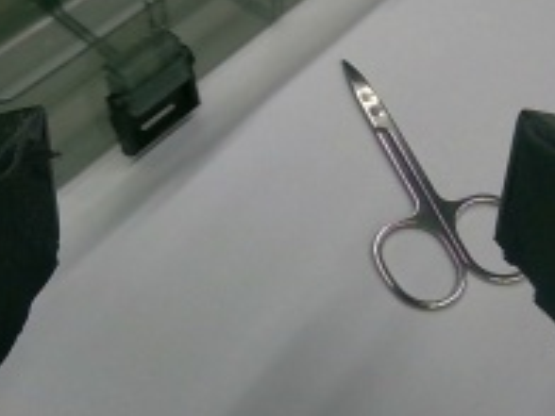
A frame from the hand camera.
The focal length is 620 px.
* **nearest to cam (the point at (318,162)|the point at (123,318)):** point at (123,318)
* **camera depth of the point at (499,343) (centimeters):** 15
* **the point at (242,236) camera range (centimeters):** 17
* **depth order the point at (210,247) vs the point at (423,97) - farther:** point at (423,97)
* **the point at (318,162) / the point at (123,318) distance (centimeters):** 7
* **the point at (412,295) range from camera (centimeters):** 16
